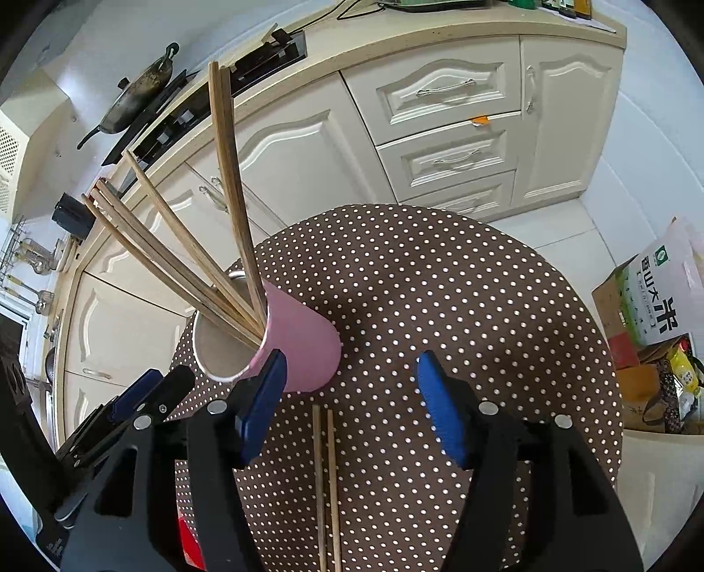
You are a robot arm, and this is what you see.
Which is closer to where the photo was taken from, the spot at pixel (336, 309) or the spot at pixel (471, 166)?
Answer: The spot at pixel (336, 309).
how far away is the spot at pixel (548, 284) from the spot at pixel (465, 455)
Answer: 0.21 m.
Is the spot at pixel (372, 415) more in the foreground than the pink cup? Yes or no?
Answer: No.
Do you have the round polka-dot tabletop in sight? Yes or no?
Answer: Yes.
